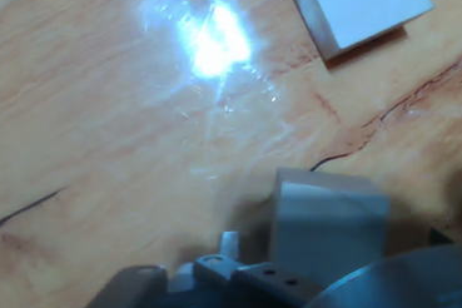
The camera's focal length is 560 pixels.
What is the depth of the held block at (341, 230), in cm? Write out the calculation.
True span: about 5.1 cm
Edge pixels: (273, 224), (385, 235)
Span in the image = sqrt((385 - 273)^2 + (235 - 224)^2) = 113 px
Distance = focal length * true span / span in the image = 560 * 5.1 / 113 = 25.3 cm
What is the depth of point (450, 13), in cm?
31.4
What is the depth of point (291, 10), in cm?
31.4
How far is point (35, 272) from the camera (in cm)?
30.6
